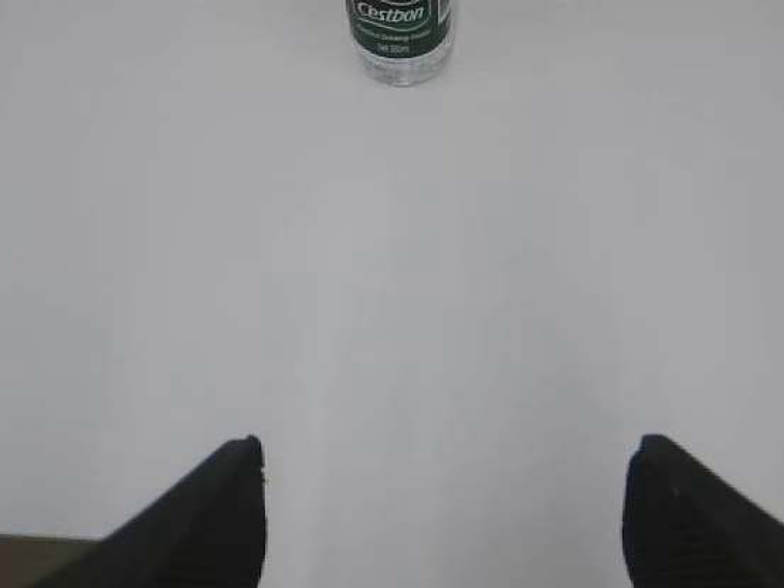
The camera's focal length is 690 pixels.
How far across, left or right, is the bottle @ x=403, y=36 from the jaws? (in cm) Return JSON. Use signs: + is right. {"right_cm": -1.3}
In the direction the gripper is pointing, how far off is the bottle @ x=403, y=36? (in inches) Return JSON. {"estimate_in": 11.9}
